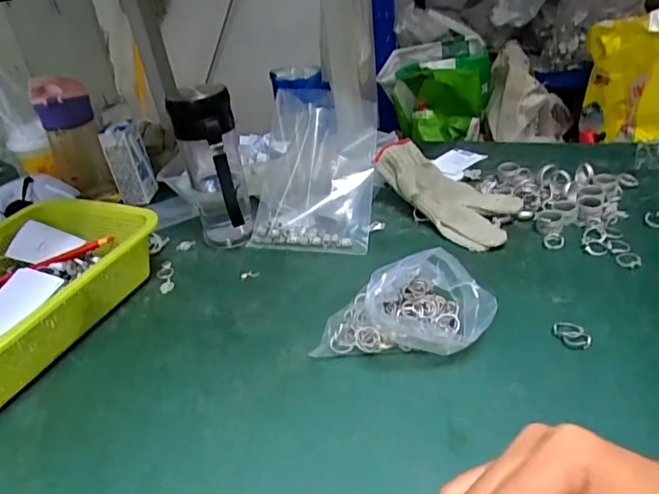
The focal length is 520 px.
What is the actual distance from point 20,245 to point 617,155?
748 millimetres

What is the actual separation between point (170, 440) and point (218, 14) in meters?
2.214

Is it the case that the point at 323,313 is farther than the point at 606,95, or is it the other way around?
the point at 606,95

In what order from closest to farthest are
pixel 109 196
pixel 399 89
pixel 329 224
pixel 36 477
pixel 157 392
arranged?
pixel 36 477
pixel 157 392
pixel 329 224
pixel 109 196
pixel 399 89

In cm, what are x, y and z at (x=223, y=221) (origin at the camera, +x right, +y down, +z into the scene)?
(-13.0, -3.1, 64.3)

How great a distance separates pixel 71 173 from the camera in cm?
73.0

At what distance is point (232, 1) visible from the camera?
2184mm

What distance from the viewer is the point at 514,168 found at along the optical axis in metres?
0.674

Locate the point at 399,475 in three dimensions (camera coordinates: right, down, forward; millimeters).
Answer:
(48, 156, 357)

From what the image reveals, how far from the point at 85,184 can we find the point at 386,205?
0.423 m

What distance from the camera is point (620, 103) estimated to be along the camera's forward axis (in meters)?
1.406

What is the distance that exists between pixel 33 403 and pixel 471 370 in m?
0.374

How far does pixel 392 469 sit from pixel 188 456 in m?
0.151

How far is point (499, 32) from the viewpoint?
1509mm

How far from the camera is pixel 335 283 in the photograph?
1.829 feet

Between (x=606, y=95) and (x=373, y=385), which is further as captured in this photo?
(x=606, y=95)

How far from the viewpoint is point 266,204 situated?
2.251ft

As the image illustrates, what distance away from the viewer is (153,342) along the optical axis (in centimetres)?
50.5

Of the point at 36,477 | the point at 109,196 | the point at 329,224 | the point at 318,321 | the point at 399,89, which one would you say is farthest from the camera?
the point at 399,89

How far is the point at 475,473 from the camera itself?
0.235 m

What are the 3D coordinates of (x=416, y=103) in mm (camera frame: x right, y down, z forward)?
(274, -449, 1643)

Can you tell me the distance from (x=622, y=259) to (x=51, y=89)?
0.676m
